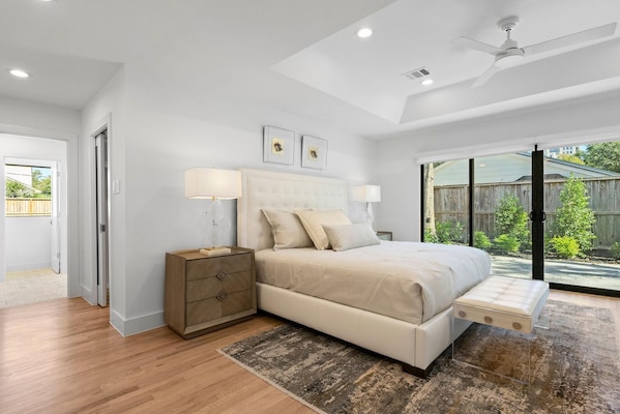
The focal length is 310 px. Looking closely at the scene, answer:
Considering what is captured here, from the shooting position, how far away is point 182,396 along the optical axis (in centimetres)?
181

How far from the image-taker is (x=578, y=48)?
3214 millimetres

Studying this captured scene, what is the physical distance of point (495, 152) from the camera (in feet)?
14.8

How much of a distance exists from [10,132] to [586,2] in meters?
5.55

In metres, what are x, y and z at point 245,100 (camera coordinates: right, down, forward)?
(-0.76, -1.26, 3.67)

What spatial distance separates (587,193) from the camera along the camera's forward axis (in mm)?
4116

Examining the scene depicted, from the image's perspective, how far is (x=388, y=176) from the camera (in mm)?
5721

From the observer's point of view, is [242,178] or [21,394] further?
[242,178]

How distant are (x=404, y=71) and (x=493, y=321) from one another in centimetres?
271

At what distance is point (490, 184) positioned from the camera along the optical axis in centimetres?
472

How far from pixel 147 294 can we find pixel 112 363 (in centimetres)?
70

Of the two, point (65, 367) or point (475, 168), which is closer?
point (65, 367)

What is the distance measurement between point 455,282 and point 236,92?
113 inches

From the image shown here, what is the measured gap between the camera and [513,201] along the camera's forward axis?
14.9ft

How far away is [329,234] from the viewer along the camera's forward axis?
11.2 feet

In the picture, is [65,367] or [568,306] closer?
[65,367]

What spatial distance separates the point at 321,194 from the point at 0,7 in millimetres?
3475

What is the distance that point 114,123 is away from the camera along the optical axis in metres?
2.88

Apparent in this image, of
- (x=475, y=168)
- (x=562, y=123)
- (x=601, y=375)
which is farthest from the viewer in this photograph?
(x=475, y=168)

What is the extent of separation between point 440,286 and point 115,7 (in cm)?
285

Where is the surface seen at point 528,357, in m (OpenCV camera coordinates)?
(1.59, 1.10, 2.32)

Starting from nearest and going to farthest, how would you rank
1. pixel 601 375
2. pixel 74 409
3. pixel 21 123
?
1. pixel 74 409
2. pixel 601 375
3. pixel 21 123

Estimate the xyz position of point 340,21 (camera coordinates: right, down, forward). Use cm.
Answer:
(20, -127, 212)
